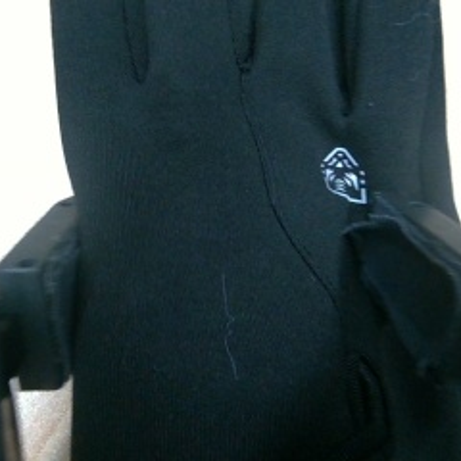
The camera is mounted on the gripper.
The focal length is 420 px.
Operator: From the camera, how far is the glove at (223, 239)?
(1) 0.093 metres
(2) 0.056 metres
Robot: (1)
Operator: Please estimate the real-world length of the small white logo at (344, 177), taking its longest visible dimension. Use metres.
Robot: 0.014 metres.
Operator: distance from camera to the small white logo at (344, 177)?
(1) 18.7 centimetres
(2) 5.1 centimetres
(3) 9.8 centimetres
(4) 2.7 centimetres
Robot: (3)
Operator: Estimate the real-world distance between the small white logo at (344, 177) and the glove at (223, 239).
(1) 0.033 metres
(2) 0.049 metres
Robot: (1)
